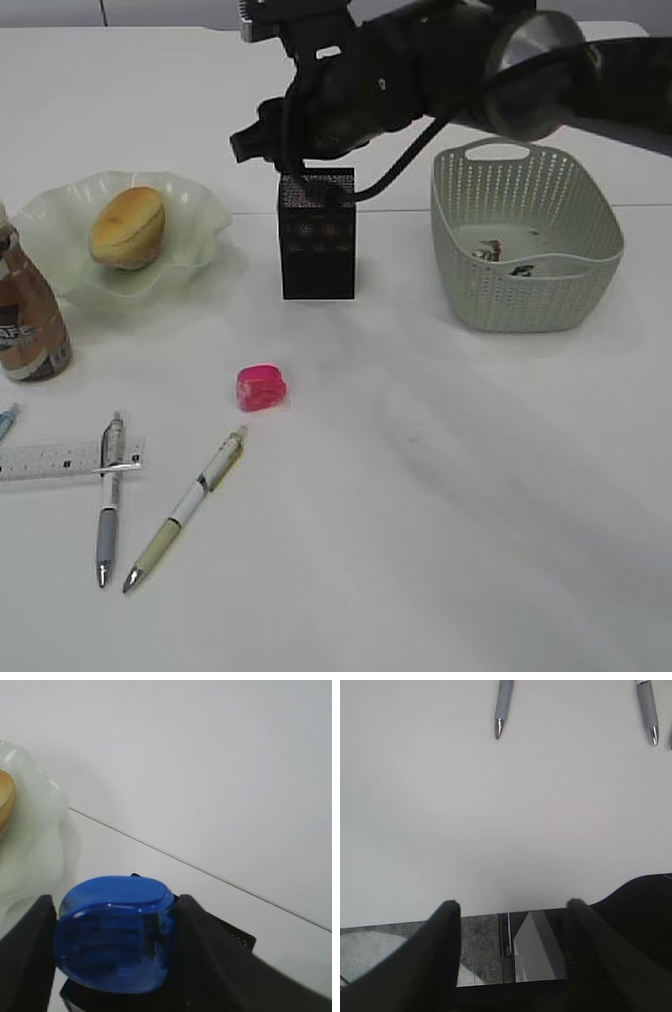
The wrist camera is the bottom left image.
What's the grasp width for the blue pencil sharpener at [115, 934] (cm)? Digits only.
Answer:
3.7
